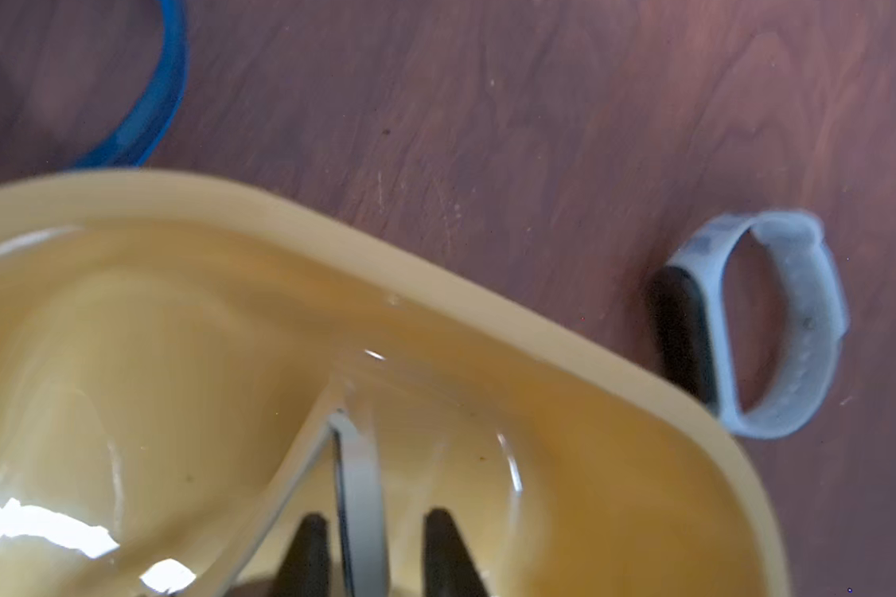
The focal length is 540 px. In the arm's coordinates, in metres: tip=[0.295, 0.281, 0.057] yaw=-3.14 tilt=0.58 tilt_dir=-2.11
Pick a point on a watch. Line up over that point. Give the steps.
Watch: pixel (360, 497)
Where the gripper would land: (384, 547)
Error right in the picture: about -0.005 m
Error up in the picture: about 0.010 m
Picture right, in the arm's axes = (cos(yaw), sin(yaw)) = (cos(-3.14), sin(-3.14)) = (-1.000, -0.002)
Picture up, in the arm's axes = (-sin(yaw), cos(yaw)) = (0.002, -1.000)
Move = error right * picture right + error up * picture up = -0.005 * (-1.000, -0.002) + 0.010 * (0.002, -1.000) = (0.005, -0.010) m
Goal = tip + move = (0.295, 0.281) + (0.005, -0.010) = (0.300, 0.271) m
Length of the move = sqrt(0.005^2 + (-0.010)^2) = 0.011 m
Lined up before moving (within 0.02 m)? 0.011 < 0.02, so yes
